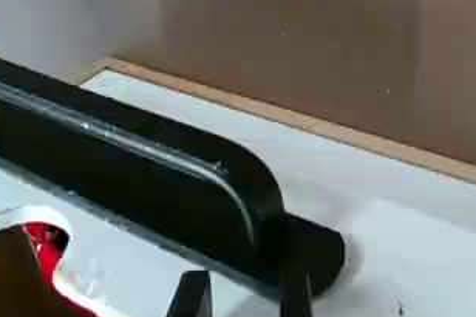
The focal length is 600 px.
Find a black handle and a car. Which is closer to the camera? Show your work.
Black handle: pixel (116, 164), depth ≈ 21.7 cm
Car: pixel (42, 251), depth ≈ 25.5 cm
Depths: 21.7 < 25.5
Closer to the camera: black handle
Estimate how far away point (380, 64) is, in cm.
31.5
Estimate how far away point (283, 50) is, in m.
0.348
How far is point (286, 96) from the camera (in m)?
0.364
